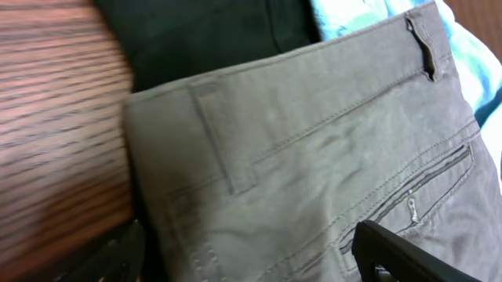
What's the along-axis gap between the gripper tips and the black garment at (187, 37) in cm? Round it. Answer in JSON.
=> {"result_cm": 4}
Estimate the gripper-frame move that brings the fingertips to the grey shorts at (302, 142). (Unit: cm) Round it. Answer in JSON. Count right and down and forward as positive.
=> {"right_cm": 2, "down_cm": -2, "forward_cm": 3}
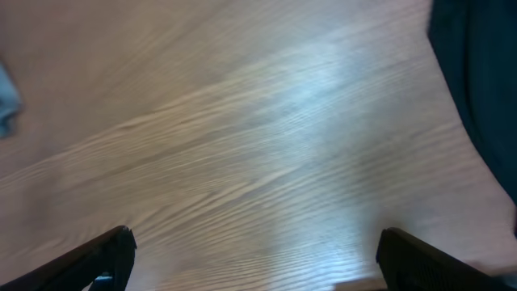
What's the along-axis gap between the gripper tips and the black garment at (472, 27) in cm? Round it. Answer in JSON.
=> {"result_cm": 26}
